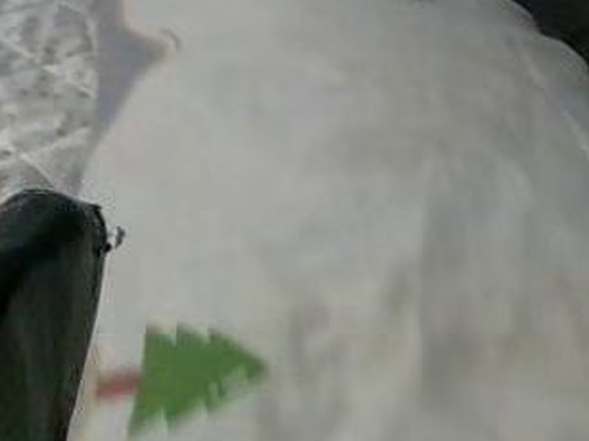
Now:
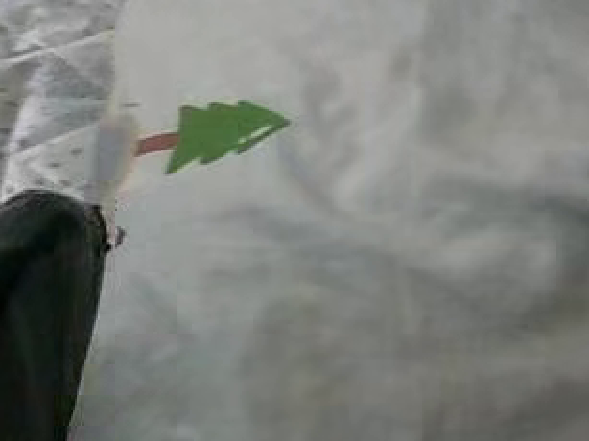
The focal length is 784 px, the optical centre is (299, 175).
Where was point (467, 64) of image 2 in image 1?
[470, 291]
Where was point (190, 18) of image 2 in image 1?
[161, 194]
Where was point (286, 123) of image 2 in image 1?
[264, 367]
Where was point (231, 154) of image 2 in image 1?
[200, 406]
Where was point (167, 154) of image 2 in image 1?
[131, 400]
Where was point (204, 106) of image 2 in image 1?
[171, 332]
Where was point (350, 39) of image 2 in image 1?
[337, 249]
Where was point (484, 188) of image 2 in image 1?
out of view
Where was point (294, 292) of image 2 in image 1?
out of view
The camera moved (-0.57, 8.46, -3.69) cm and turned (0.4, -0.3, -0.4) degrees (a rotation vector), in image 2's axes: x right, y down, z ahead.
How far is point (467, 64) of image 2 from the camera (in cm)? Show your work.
In image 1: (470, 291)
Lens distortion: small
Corrected for the turn = (470, 291) rotated by (-0.4, 0.3, 0.4) degrees = (474, 298)
Shift in y = 298 - 64 = 234 px
Pixels from centre = 298 - 175 = 123 px
Depth = (focal length · move down - pixels from centre · move ahead) / shift = (784 · 8.46 - 123 · (-3.69)) / 234 = (6632.64 - (-453.87)) / 234 = 7086.51 / 234 = 30.3 cm
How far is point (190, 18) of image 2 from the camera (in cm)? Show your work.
In image 1: (161, 194)
Lens distortion: small
Corrected for the turn = (161, 194) rotated by (-0.4, 0.3, 0.4) degrees = (165, 199)
Shift in y = 199 - 18 = 181 px
Pixels from centre = 199 - 175 = 24 px
Depth = (focal length · move down - pixels from centre · move ahead) / shift = (784 · 8.46 - 24 · (-3.69)) / 181 = (6632.64 - (-88.56)) / 181 = 6721.2 / 181 = 37.1 cm
